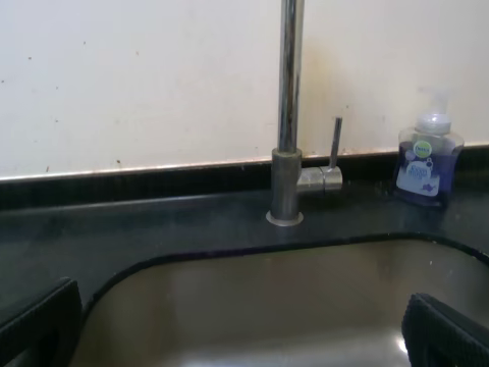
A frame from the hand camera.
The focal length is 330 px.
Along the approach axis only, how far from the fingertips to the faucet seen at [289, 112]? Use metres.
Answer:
0.262 metres
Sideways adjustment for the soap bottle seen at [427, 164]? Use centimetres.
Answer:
right by 19.4 centimetres
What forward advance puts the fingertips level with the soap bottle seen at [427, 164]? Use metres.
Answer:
0.278 metres
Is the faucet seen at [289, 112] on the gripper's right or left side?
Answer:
right
